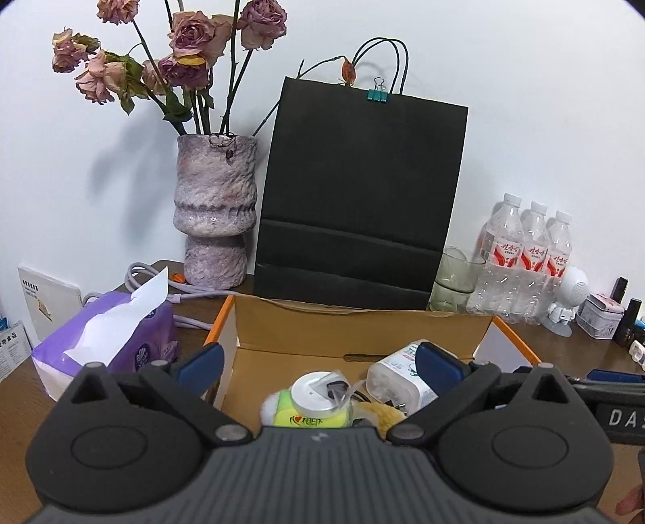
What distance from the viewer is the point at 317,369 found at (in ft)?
1.064

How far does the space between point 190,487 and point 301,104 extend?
400 mm

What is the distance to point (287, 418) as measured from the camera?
0.179 m

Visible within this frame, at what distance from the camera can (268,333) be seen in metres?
0.328

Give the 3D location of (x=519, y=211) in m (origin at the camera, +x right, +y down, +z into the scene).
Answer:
(0.362, -0.109, 0.460)

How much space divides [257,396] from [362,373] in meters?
0.121

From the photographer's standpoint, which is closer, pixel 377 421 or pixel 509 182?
pixel 377 421

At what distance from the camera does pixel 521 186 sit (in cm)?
44.3

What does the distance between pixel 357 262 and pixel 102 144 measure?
60.1cm

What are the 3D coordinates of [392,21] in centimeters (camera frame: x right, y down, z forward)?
(11.8, -41.7, 36.6)

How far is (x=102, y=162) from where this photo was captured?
20.00 inches

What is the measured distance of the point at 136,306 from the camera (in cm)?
23.1

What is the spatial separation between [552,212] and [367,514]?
62.0cm

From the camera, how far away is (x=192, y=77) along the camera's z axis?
0.273m

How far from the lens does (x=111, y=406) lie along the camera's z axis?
5.6 centimetres

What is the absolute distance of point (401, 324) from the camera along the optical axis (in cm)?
32.8

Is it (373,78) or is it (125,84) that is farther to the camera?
(373,78)

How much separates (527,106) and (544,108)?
42 mm

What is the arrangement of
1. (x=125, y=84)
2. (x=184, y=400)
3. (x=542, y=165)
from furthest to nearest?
(x=542, y=165) → (x=125, y=84) → (x=184, y=400)

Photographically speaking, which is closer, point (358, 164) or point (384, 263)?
point (358, 164)

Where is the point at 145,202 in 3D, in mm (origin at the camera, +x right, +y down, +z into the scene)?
(-358, -141, 531)

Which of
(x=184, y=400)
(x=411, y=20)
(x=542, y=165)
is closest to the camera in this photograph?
(x=184, y=400)

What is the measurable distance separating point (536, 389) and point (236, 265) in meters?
0.445
